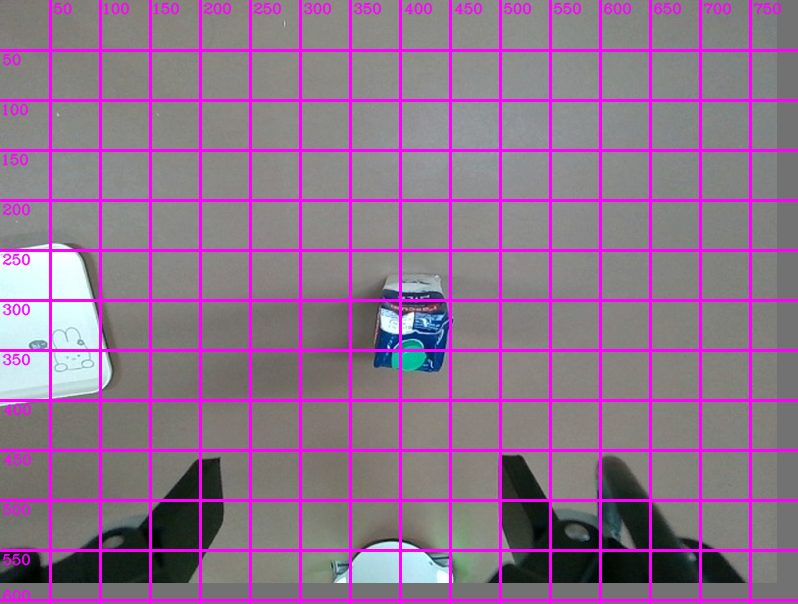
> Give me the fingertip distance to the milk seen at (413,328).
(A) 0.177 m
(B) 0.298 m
(B)
